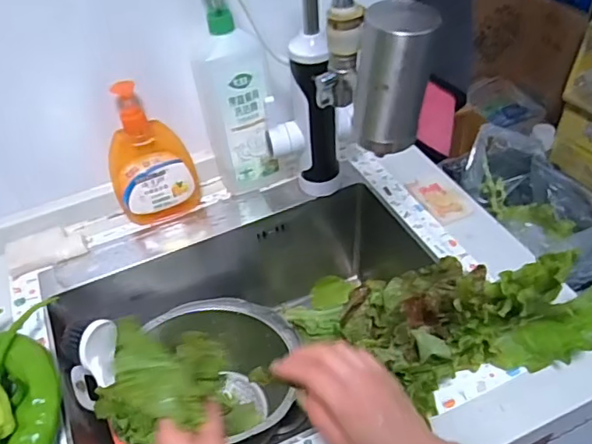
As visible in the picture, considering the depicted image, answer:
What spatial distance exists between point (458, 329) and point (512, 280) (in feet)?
0.23

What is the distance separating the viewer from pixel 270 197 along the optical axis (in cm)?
76.1

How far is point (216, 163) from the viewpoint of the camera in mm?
792

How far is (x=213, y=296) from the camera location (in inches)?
30.87

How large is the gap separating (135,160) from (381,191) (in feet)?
1.08

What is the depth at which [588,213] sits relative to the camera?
2.435 feet

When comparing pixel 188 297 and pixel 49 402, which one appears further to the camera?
pixel 188 297

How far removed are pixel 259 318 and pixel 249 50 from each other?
1.108 feet

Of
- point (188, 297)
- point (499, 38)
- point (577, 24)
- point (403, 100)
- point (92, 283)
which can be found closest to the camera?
point (403, 100)

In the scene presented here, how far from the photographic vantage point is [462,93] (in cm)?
82.2

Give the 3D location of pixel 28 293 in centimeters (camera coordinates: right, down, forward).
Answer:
(-33.7, 9.2, 66.5)

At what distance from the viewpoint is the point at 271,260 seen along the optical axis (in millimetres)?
851

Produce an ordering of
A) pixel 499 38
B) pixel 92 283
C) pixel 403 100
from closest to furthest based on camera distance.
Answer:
pixel 403 100 < pixel 92 283 < pixel 499 38

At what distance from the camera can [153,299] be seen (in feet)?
2.45

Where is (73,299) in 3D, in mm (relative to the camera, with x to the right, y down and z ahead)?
(-285, 102, 675)

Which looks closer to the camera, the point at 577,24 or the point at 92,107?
the point at 92,107

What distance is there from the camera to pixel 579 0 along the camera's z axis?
4.486 ft

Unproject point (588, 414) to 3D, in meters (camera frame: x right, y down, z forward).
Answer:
(0.718, 0.477, 1.277)

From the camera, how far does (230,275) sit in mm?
789

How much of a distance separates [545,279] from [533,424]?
0.15 metres

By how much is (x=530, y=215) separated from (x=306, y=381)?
55.3cm

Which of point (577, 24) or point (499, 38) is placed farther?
point (499, 38)

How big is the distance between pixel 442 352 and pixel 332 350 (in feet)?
0.37
